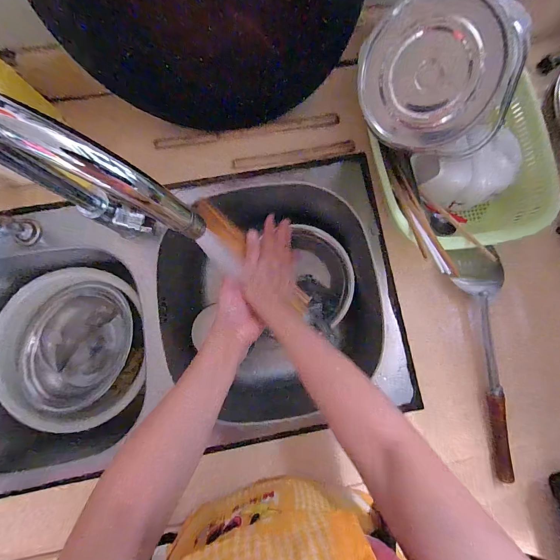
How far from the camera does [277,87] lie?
465 millimetres

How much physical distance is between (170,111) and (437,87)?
0.39 meters

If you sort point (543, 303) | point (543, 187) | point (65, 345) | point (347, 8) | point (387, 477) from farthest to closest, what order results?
point (65, 345) → point (543, 303) → point (543, 187) → point (347, 8) → point (387, 477)

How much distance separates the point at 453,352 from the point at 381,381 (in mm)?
128

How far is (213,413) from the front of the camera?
366 millimetres

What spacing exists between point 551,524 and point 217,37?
833 mm

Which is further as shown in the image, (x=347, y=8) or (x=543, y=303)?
(x=543, y=303)

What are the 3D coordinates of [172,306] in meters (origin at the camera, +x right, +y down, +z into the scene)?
(-0.184, 0.044, 0.536)

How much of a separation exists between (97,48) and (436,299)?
0.59m

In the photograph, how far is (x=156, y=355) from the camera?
49.4 centimetres

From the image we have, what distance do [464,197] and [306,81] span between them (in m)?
0.30

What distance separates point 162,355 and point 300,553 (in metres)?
0.36

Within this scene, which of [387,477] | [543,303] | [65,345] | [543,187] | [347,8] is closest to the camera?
[387,477]

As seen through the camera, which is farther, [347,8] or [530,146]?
[530,146]

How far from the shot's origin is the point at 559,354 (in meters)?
0.47

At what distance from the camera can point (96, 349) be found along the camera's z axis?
1.962ft

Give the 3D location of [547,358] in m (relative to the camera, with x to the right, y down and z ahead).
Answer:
(0.434, 0.126, 0.469)

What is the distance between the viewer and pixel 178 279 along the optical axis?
21.30 inches

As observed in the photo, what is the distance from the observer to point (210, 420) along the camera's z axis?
361 millimetres

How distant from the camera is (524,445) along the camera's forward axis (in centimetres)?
45.8

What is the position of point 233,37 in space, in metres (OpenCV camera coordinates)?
(-0.064, -0.342, 0.419)

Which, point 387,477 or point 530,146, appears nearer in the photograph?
point 387,477

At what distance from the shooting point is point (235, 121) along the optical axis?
1.671ft
